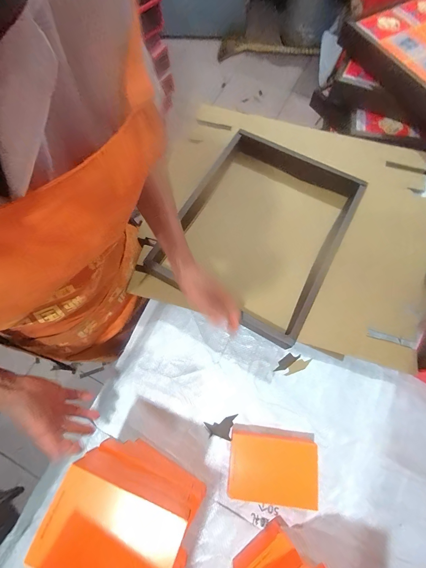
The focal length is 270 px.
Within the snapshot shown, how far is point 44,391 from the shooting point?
0.392m

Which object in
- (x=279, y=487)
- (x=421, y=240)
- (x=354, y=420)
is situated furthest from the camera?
(x=421, y=240)

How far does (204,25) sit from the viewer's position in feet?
5.760

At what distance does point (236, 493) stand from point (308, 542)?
0.509 feet

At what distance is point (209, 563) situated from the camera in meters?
0.469

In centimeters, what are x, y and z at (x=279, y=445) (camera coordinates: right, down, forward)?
(12.5, 30.1, 50.5)

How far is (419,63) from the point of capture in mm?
735

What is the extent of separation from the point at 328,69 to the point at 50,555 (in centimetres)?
226.6

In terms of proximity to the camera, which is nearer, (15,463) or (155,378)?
(155,378)

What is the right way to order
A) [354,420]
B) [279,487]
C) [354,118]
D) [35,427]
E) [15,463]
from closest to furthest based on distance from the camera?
[35,427], [279,487], [354,420], [354,118], [15,463]

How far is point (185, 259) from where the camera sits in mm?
403

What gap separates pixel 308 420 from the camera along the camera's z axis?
533 mm

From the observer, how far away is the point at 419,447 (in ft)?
1.719

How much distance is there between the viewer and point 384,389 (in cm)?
55.6

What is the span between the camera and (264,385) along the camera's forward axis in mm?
552

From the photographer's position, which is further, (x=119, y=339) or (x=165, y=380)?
(x=119, y=339)

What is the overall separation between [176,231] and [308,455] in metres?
0.457

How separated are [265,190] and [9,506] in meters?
1.420

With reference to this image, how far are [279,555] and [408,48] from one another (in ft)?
3.938

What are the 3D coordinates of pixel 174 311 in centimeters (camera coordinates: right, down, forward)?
(-8.6, 6.2, 60.7)

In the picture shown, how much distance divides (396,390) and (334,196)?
452 millimetres

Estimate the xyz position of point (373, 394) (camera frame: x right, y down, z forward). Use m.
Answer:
(0.328, 0.225, 0.552)

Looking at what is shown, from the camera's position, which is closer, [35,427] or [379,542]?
[35,427]
